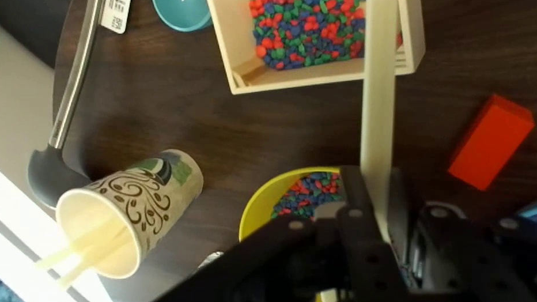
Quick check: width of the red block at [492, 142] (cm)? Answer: Roughly 3 cm.
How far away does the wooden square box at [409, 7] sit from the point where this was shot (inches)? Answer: About 10 in.
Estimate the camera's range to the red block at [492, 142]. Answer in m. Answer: I'd say 0.29 m.
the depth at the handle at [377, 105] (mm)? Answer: I'd estimate 154 mm.
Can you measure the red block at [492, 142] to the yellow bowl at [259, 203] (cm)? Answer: Best guess: 18 cm.
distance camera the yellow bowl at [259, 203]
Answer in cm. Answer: The camera is 35 cm from the yellow bowl at [259, 203].
